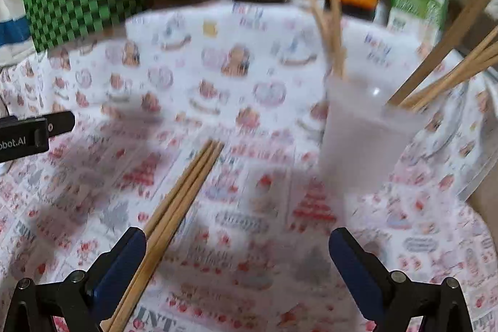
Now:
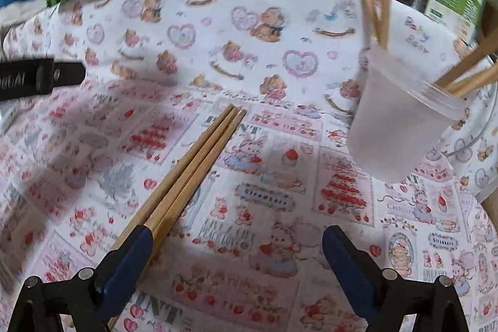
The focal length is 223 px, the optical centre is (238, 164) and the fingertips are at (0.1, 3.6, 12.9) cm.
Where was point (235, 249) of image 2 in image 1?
[217, 269]
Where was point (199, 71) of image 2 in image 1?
[180, 108]
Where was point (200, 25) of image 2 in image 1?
[176, 67]
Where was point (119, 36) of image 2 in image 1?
[105, 79]
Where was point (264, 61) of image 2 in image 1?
[236, 96]
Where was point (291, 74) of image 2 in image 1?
[262, 105]
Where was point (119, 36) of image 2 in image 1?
[105, 80]
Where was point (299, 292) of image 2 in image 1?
[274, 301]
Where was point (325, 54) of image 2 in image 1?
[292, 82]
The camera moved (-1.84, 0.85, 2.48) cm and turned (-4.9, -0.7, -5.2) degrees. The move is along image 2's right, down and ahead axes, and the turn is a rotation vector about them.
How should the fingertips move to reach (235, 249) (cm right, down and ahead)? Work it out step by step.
Same point in image 1: (217, 269)
Lens distortion: too large to triangulate
Depth ≈ 13.3 cm
Right of the camera ≈ -0.1 cm
Down from the camera ≈ 5.3 cm
From the fingertips = (right, down, depth) - fingertips = (-0.1, 5.3, 13.3) - (0.1, 3.6, 12.9) = (-0.2, 1.7, 0.4) cm
Between the fingers? maybe
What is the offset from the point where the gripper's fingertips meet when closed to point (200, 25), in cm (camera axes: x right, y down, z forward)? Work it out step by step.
Same point in image 1: (176, 67)
Lens distortion: too large to triangulate
Depth ≈ 19.8 cm
Right of the camera ≈ -3.9 cm
Down from the camera ≈ -14.6 cm
From the fingertips = (right, down, depth) - fingertips = (-3.9, -14.6, 19.8) - (0.1, 3.6, 12.9) = (-4.0, -18.2, 6.9) cm
Between the fingers? no
